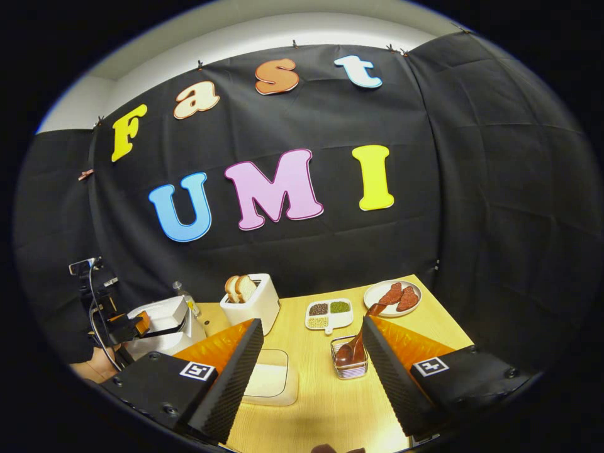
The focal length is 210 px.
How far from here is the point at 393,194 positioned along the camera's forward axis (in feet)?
2.62

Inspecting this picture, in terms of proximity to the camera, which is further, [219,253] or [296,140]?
[219,253]

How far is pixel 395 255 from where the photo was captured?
85.5 centimetres

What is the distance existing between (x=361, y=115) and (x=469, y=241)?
80.1cm

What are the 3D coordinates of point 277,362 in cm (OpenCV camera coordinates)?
(-6.3, 36.5, 38.1)

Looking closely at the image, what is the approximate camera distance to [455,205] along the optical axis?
2.444ft

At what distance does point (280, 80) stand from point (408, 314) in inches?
45.68

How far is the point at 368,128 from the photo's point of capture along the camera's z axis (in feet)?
2.44

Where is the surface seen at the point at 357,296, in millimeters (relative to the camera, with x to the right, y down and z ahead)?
(201, 288, 687)

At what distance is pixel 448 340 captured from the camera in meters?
0.34

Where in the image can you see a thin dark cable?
(99, 318)

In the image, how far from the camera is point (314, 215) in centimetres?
81.5

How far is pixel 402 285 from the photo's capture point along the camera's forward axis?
635mm

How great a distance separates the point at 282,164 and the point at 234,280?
20.37 inches

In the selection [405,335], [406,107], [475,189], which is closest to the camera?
[405,335]

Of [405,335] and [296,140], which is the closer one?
[405,335]

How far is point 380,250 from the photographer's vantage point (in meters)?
0.85

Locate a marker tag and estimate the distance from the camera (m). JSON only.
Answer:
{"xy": [431, 365], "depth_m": 0.054}

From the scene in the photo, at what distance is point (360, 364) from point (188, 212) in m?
0.88
